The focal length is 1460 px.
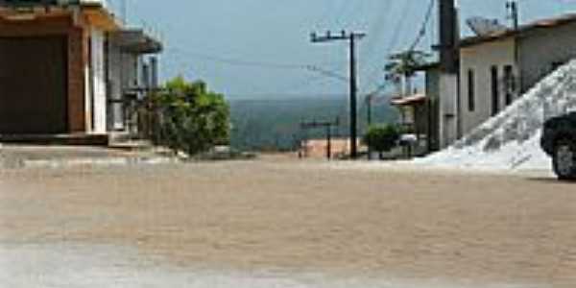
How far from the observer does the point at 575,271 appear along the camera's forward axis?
12.2m

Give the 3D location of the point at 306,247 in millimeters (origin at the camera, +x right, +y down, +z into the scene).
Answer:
(181, 996, 14055)

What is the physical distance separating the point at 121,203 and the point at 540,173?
493 inches

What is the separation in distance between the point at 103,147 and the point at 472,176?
16.2 meters

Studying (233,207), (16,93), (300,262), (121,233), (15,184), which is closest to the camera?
(300,262)

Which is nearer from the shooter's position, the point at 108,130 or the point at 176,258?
the point at 176,258

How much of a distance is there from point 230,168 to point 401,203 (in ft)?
46.5

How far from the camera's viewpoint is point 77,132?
4509 centimetres

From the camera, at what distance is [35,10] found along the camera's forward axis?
45.1m

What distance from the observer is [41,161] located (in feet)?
114

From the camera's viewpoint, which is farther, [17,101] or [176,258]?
[17,101]

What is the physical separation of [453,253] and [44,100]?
33128 mm

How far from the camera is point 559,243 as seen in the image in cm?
1434

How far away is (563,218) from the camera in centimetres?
1712

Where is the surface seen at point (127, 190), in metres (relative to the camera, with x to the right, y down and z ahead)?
(-2.55, 0.74, 23.08)

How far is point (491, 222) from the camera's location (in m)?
16.8

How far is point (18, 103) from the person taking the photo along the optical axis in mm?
45344

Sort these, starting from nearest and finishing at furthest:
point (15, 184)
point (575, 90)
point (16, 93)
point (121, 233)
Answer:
point (121, 233) → point (15, 184) → point (575, 90) → point (16, 93)

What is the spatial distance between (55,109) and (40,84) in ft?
3.00

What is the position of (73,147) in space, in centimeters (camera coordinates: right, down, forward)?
(-607, 10, 4119)

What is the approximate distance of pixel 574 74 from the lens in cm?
3788

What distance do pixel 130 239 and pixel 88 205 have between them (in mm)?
4745

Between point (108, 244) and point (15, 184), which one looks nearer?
point (108, 244)
